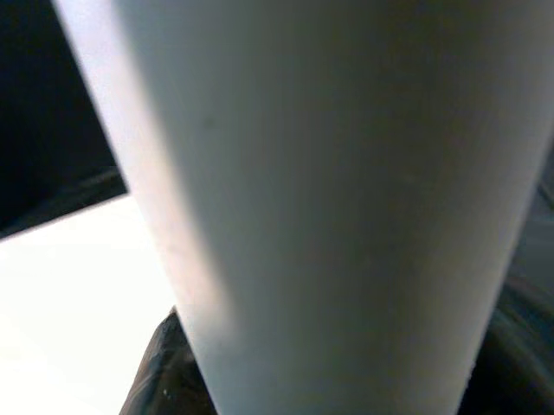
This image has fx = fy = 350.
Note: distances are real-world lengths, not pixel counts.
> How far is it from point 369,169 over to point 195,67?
Roughly 1.0 in.
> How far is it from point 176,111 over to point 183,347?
Roughly 1.7 in.
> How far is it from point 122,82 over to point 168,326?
Roughly 1.8 in.
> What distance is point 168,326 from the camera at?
Somewhere near 2.7 in.
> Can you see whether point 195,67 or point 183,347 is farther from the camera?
Point 183,347, it's more distant.
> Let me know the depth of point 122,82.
Its depth is about 1.9 in.
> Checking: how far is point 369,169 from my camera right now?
1.7 in or so.
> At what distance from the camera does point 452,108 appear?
It's 1.7 in away.
